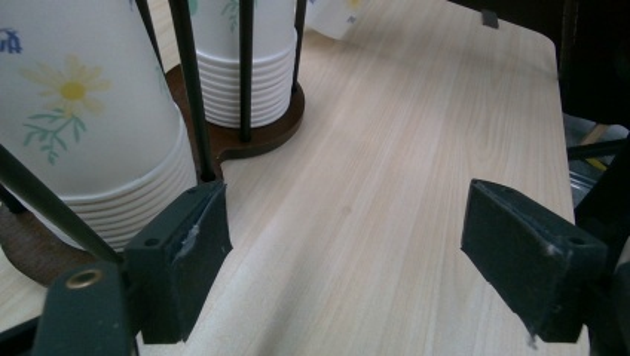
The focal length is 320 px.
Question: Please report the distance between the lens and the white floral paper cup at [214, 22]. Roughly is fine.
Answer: about 16 centimetres

